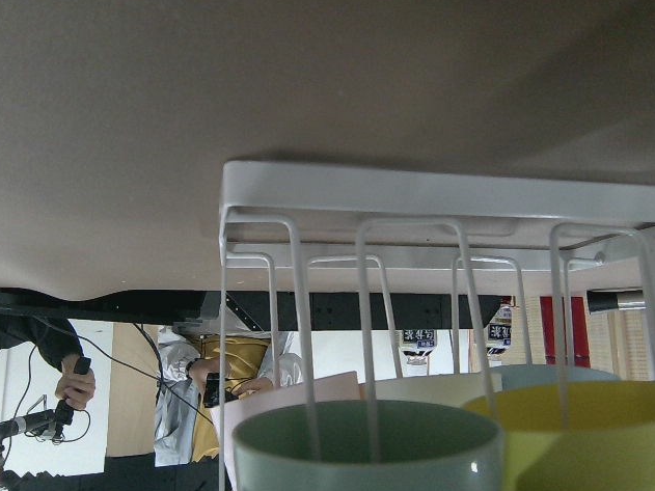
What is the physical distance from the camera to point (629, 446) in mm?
124

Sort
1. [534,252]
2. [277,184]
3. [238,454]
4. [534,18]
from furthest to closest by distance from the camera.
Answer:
[534,252] → [277,184] → [238,454] → [534,18]

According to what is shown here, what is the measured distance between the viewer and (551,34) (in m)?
0.089

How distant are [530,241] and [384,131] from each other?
187 mm

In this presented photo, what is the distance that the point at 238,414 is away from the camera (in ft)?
0.707

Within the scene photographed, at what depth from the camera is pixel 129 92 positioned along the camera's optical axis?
0.108 m

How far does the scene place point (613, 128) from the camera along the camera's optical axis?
13.0 centimetres

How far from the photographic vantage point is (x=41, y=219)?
8.49 inches

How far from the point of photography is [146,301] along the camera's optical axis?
0.553 meters

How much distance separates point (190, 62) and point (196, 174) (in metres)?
0.068

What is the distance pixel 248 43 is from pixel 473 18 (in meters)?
0.041

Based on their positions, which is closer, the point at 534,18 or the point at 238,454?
the point at 534,18

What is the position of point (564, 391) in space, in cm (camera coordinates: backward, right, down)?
(-17.5, 8.6, 5.3)

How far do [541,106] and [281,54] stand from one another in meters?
0.065

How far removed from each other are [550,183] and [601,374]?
0.450ft

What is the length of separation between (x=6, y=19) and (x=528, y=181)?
0.501 feet

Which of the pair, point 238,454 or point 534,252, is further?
point 534,252

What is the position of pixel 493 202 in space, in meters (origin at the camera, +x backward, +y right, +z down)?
(-0.164, 0.056, -0.014)

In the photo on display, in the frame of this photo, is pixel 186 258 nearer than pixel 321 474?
No

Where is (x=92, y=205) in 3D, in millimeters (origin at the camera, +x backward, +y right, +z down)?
(-194, -94, -16)

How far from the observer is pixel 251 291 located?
565 mm

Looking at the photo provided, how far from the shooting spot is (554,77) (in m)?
0.104

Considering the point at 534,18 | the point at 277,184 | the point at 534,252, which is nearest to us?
the point at 534,18
